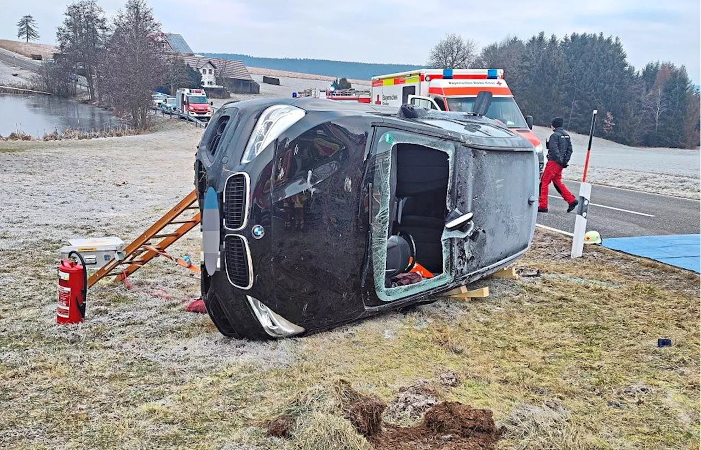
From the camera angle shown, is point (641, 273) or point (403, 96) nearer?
point (641, 273)

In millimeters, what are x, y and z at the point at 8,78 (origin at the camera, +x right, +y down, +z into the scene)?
(-39352, -16919, 67938)

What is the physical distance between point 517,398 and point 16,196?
10.2 metres

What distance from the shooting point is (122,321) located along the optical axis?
4.80m

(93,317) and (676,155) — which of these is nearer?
(93,317)

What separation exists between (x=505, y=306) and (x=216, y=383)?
2891mm

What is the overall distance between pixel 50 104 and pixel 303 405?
54.9 m

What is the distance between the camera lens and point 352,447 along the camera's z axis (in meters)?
2.92

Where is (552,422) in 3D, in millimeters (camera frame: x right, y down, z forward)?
(1125, 1100, 3291)

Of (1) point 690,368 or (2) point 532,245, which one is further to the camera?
(2) point 532,245

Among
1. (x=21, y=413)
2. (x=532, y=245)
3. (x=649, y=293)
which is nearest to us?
(x=21, y=413)

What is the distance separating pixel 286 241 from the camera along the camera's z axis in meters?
3.96

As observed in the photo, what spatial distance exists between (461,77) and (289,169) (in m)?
11.7

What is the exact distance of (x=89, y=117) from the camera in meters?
42.0

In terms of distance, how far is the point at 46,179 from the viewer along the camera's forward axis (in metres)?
13.2

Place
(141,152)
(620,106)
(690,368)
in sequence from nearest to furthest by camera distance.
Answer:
(690,368), (141,152), (620,106)

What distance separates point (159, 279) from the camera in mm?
6082

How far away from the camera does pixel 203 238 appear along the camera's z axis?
3979 mm

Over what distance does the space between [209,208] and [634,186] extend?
15398 millimetres

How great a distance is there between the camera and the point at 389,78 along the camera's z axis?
17.4 meters

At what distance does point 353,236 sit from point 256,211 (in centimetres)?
77

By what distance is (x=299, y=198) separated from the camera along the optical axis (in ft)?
13.0

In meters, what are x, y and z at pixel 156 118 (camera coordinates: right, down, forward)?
(-13.71, -7.54, 41.81)
